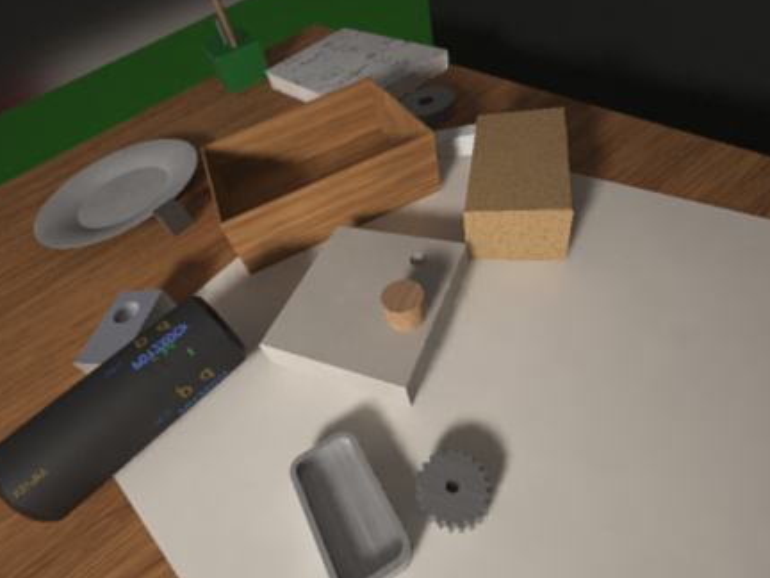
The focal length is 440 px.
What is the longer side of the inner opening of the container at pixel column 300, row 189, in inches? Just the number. 6
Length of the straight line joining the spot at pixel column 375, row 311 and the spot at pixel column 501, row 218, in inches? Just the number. 4
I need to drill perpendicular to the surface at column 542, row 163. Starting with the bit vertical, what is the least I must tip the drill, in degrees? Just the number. 0
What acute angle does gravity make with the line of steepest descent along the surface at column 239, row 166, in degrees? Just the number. 0
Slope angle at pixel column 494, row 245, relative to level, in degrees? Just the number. 90
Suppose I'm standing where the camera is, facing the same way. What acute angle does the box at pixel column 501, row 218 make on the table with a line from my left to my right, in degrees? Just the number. 78
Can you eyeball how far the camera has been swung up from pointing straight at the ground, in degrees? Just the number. 42
